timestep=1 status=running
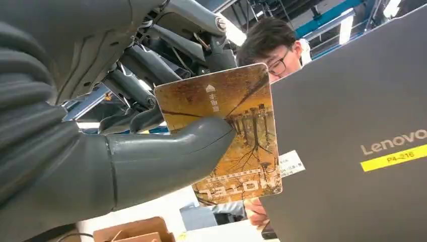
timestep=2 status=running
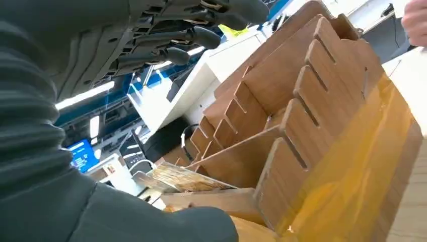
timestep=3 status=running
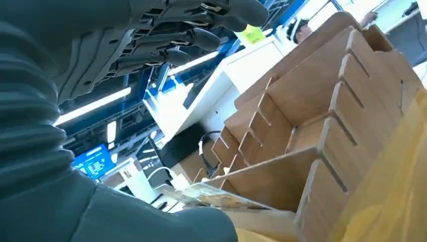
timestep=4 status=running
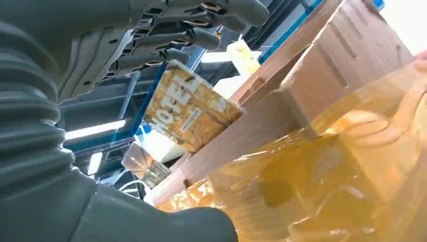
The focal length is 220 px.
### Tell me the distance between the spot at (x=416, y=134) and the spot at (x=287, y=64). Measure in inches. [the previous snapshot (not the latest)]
approximately 4.7 in

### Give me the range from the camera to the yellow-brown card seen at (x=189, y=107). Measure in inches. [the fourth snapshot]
approximately 4.1 in

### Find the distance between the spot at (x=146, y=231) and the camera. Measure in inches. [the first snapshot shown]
approximately 12.2 in

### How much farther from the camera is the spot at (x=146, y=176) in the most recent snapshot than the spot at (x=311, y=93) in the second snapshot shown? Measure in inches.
3.3 in

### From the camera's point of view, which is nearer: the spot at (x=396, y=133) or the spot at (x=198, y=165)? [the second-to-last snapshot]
the spot at (x=396, y=133)

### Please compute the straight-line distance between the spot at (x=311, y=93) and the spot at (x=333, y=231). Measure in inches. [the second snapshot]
approximately 2.7 in

